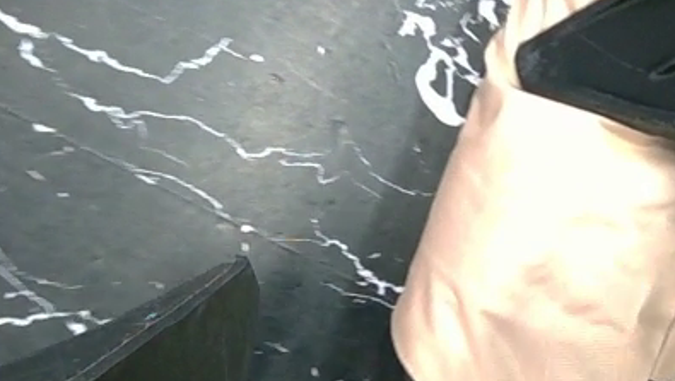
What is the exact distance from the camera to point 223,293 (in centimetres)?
13.7

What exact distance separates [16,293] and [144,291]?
0.032 metres

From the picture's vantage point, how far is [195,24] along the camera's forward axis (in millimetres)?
215

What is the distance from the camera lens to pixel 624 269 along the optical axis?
159mm

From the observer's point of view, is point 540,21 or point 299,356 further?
point 299,356

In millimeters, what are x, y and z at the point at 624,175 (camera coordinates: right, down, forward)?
(64, -3, 158)

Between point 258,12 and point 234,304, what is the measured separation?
0.101m

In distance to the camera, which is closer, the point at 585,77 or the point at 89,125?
the point at 585,77

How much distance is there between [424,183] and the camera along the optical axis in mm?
214

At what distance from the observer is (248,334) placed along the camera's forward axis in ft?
0.508

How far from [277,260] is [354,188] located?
0.029 meters

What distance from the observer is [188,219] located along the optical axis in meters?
0.213

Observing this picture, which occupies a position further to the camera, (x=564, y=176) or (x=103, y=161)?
(x=103, y=161)

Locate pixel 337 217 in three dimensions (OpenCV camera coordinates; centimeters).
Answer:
(0.1, 0.8, 21.4)

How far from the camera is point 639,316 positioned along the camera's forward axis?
160 mm

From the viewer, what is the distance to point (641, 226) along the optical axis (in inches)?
6.21

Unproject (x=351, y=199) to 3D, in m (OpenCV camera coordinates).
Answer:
(0.005, 0.002, 0.214)

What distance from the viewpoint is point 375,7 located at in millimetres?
216

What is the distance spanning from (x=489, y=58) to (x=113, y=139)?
10.4 centimetres

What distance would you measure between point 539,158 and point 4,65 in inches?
5.66

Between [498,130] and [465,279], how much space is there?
0.116 feet
